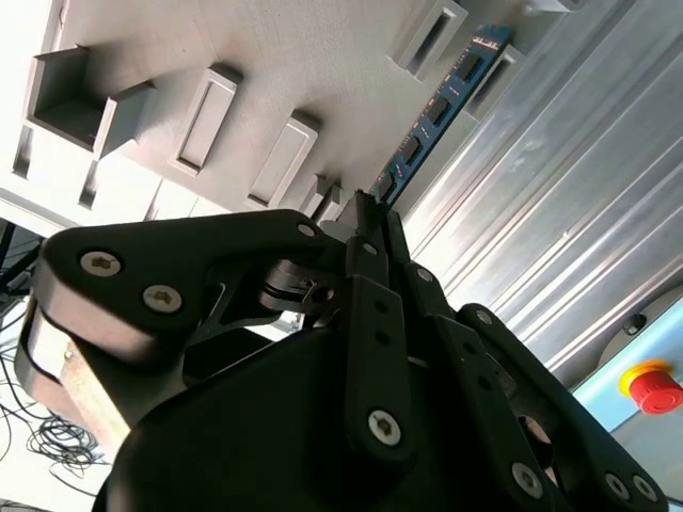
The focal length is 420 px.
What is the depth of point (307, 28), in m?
0.21
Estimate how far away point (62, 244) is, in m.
0.07
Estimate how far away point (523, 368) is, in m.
0.11
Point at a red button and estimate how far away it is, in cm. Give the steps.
Location: (655, 392)
Edge pixels: (638, 404), (674, 381)
Size in the image = sqrt((674 - 638)**2 + (404 - 381)**2) = 43 px
Actual size ~ 2.6 cm
Distance = focal length * actual size / size in the image = 420 * 2.6 / 43 = 25.4 cm
